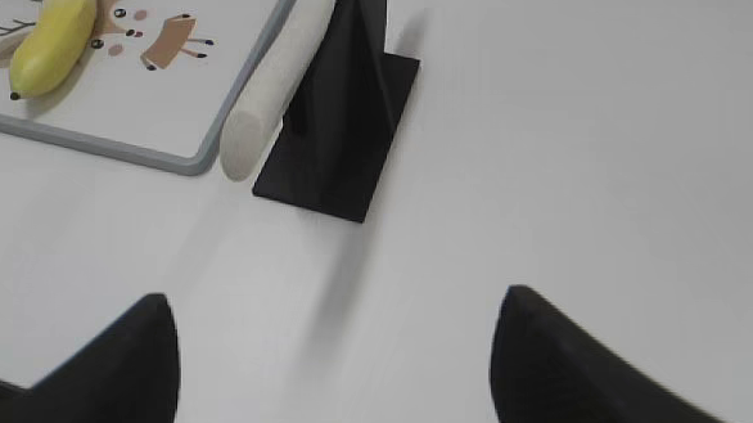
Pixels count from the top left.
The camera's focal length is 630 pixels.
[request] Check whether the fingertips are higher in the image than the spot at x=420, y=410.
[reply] Yes.
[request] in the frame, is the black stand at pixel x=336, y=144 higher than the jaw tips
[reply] Yes.
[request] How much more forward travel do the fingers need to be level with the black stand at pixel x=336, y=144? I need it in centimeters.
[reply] I'd say 28.5 centimeters.
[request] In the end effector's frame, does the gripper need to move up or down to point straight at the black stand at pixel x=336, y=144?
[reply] It's down in the gripper's frame.
